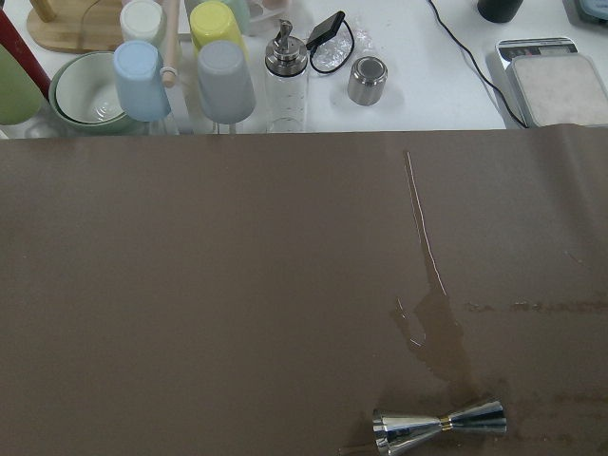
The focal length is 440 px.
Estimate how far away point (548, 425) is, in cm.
44.9
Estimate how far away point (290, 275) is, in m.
0.494
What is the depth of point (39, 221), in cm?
50.3
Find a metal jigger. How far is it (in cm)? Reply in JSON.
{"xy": [400, 431], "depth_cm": 41.8}
